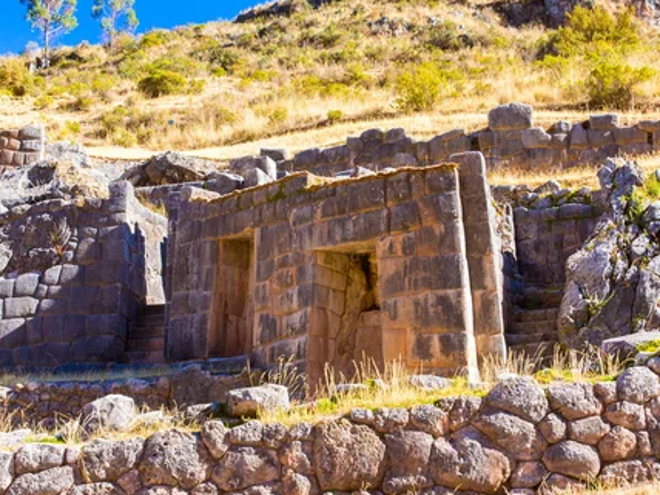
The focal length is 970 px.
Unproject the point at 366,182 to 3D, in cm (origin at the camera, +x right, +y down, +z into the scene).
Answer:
(44, -78, 1163)

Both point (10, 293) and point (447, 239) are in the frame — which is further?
point (10, 293)

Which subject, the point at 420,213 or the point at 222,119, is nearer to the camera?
the point at 420,213

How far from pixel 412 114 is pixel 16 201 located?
49.0 feet

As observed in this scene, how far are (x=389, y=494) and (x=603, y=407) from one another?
1.72m

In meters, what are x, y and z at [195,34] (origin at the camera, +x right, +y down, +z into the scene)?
(-8.41, -13.27, 60.34)

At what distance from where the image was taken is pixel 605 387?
23.6 ft

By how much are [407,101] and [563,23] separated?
79.6 feet

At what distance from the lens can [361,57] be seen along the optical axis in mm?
47416

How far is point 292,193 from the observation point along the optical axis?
40.8 ft

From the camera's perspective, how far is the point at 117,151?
93.7 feet

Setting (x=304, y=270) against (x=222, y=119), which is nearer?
(x=304, y=270)

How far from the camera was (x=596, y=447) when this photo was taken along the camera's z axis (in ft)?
23.2

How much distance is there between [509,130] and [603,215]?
9979mm

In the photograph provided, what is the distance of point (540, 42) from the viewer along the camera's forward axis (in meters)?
42.4

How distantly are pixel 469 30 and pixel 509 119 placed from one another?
97.3ft

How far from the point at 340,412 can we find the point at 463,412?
37.1 inches

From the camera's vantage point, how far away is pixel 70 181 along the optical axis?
16852 mm

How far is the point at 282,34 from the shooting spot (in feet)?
183

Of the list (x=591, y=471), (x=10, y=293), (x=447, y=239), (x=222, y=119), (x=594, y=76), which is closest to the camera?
(x=591, y=471)

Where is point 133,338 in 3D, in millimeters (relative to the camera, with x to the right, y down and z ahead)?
(-3068, 1420, 15132)

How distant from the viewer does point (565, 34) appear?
133 feet

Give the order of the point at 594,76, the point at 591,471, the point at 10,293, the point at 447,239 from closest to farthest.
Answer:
the point at 591,471, the point at 447,239, the point at 10,293, the point at 594,76
